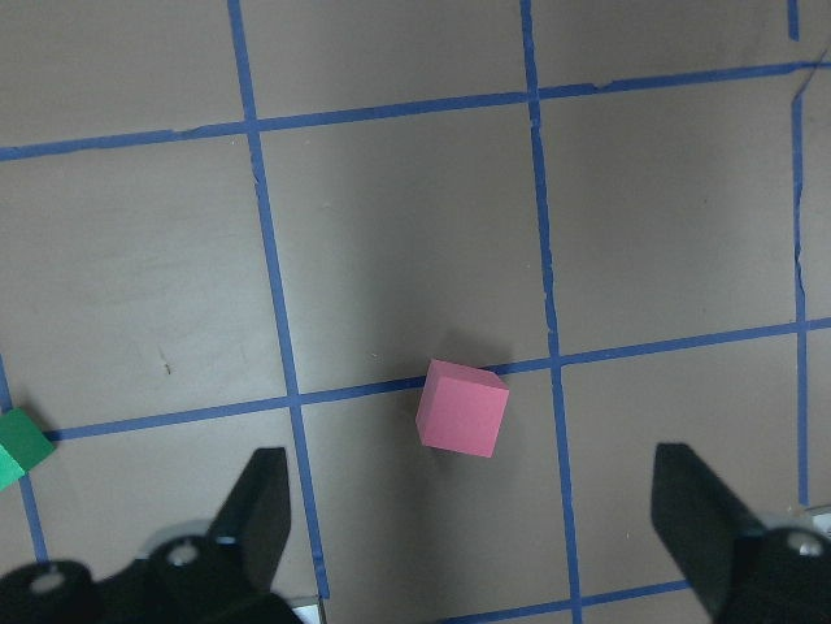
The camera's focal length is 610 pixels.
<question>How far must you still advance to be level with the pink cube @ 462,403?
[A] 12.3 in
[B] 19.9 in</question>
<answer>A</answer>
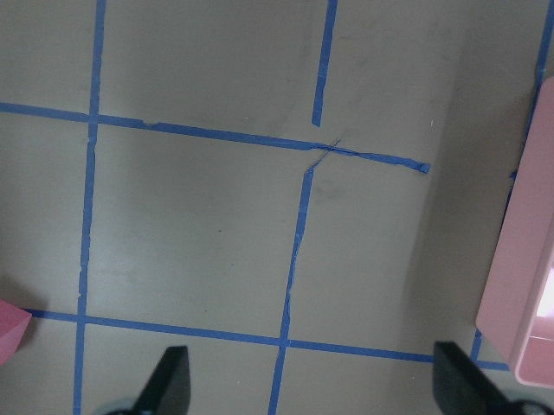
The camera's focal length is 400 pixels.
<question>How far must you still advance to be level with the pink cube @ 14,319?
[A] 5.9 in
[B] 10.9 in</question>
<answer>B</answer>
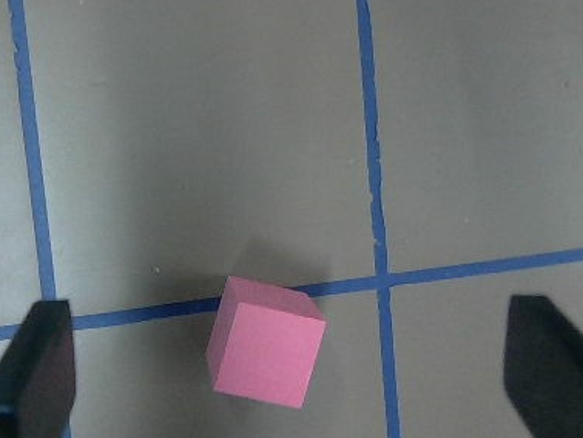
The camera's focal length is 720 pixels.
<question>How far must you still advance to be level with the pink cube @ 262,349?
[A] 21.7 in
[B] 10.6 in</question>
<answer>B</answer>
